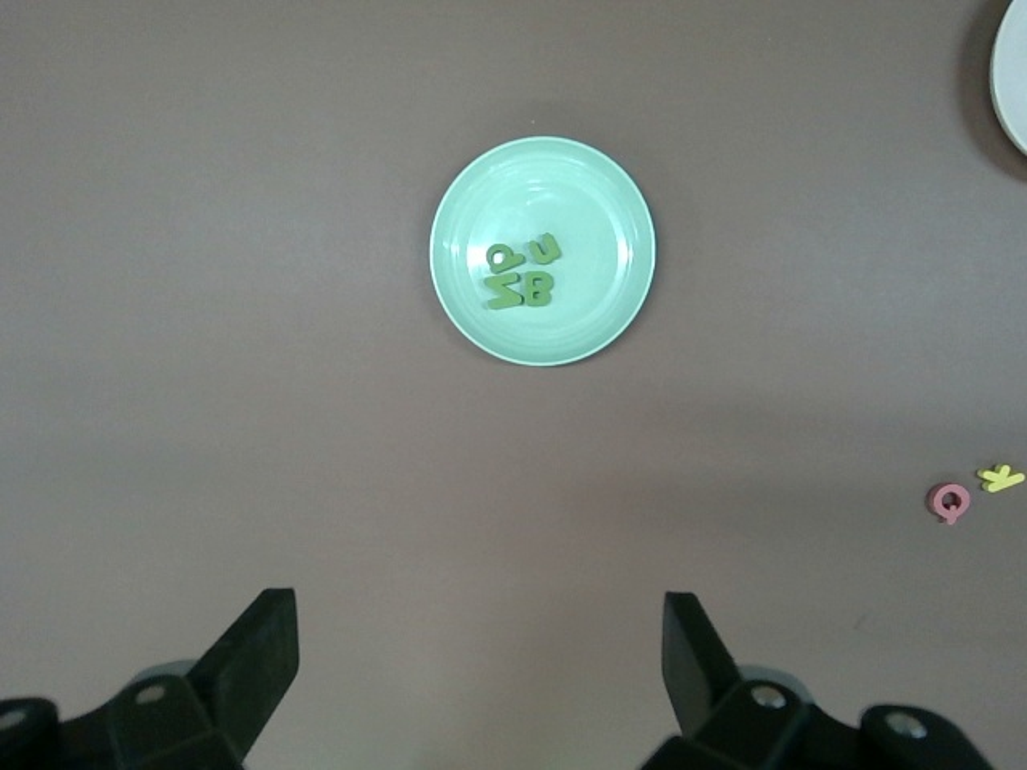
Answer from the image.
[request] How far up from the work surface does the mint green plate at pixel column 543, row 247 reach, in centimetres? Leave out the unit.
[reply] 2.1
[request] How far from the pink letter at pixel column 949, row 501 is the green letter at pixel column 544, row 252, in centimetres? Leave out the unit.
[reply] 44.7
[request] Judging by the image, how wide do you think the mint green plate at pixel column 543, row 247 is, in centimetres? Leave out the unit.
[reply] 19.8
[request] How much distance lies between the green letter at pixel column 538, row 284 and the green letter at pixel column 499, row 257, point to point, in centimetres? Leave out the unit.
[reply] 4.3
